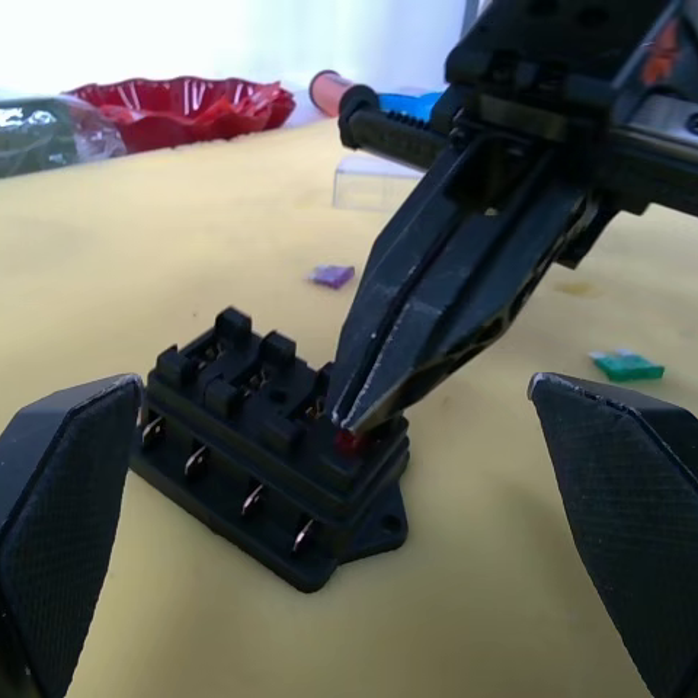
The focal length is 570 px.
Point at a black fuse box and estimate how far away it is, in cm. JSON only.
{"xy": [240, 442], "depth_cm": 14.3}
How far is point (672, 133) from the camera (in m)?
0.108
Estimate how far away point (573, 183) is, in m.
0.120
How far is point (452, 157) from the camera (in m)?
0.131
